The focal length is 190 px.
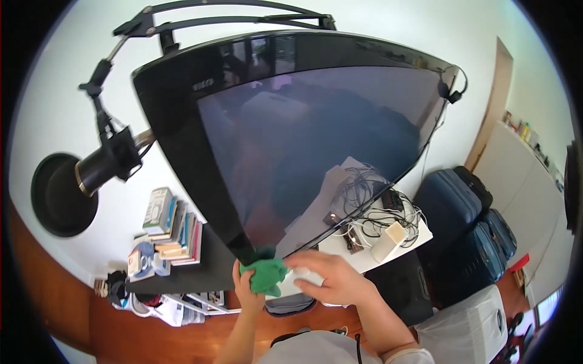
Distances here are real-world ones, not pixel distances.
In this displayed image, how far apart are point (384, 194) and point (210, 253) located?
1382mm

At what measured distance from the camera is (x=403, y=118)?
152.3cm

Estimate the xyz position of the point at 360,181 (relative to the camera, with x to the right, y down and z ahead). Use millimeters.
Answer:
(348, -32, 958)

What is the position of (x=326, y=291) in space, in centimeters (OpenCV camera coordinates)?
(4.8, 15.8, 25.0)

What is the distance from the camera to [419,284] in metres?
0.697

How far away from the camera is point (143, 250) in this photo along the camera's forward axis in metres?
0.752

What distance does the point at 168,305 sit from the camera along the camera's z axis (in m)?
0.761

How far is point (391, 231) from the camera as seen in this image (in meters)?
0.582

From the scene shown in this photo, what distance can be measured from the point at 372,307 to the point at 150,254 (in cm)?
106.6

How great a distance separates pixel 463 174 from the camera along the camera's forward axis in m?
1.197

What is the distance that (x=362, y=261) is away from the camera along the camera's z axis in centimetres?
71.3

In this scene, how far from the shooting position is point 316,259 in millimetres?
271

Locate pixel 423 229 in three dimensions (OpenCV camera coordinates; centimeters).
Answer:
(64.6, 21.1, 76.1)

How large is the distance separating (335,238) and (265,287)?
427mm

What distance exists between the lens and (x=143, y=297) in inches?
26.53
